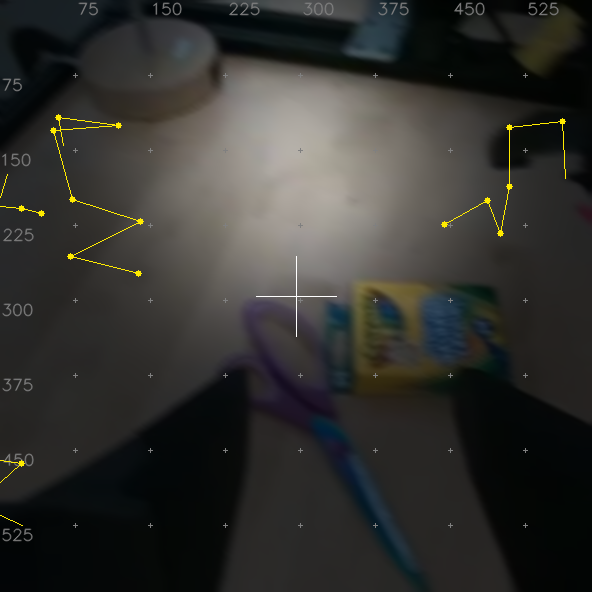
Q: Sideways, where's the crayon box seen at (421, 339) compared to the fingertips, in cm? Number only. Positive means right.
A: 6.2
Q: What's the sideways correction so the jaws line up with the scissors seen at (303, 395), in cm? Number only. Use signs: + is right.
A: -1.3
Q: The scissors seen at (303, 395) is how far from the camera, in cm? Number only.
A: 33.6
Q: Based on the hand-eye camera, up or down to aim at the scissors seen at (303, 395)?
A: down
